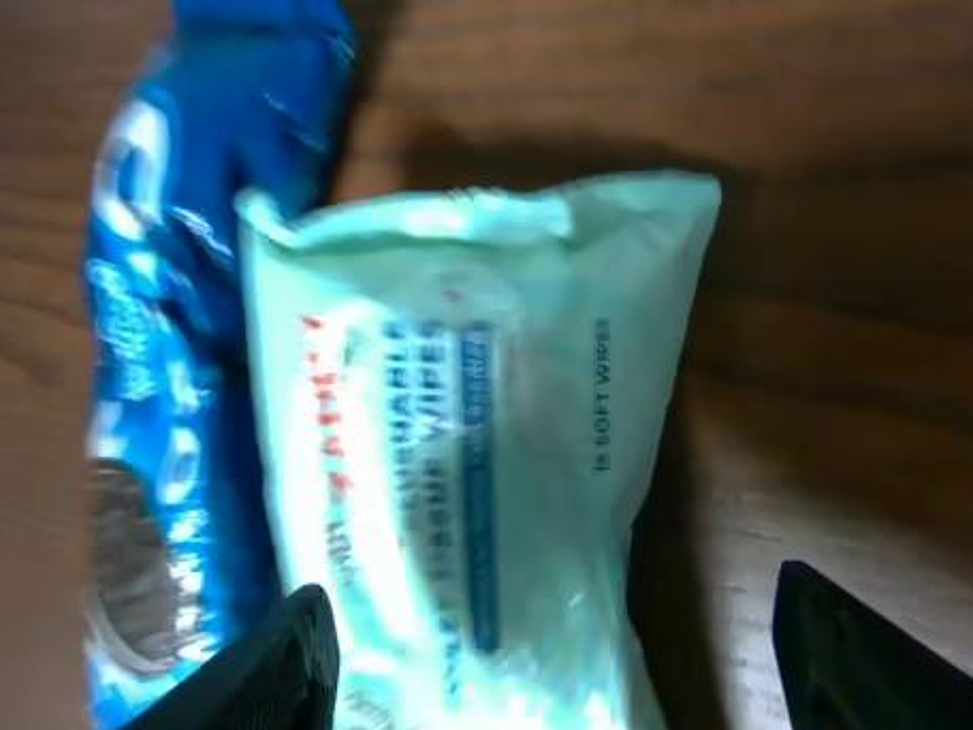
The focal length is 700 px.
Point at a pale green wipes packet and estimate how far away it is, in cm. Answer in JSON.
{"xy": [468, 316], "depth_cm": 9.7}
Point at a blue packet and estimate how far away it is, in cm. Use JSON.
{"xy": [227, 124], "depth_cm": 13.4}
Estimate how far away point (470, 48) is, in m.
0.140
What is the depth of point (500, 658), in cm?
10.2
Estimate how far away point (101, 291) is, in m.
0.148
